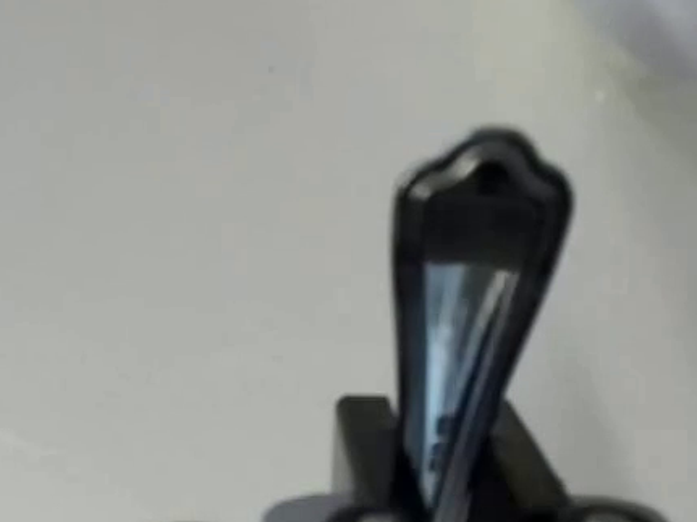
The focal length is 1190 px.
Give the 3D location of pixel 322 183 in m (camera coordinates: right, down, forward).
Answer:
(-0.007, -0.019, 0.297)

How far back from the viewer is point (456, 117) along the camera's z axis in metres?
0.298

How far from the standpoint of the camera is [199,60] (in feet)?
0.987

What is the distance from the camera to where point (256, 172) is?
0.977 feet

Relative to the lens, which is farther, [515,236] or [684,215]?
[684,215]

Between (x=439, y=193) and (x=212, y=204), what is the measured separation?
6.08 inches

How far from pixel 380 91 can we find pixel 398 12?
0.020 m

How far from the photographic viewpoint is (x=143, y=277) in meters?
0.296

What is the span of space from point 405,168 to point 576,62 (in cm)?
4.7

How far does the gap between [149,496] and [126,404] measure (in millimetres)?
24

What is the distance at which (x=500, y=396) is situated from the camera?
15.5cm

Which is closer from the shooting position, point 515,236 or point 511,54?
point 515,236

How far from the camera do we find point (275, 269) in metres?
0.295

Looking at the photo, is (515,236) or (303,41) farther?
(303,41)

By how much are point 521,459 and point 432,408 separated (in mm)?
13

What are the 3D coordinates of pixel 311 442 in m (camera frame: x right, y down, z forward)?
(-0.010, 0.045, 0.290)

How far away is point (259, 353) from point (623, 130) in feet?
0.334

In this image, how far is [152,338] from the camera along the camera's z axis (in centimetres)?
29.4

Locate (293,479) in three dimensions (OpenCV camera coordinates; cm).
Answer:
(-1.4, 5.4, 28.9)

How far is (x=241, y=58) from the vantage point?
0.301 meters

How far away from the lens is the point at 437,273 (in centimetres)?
15.0
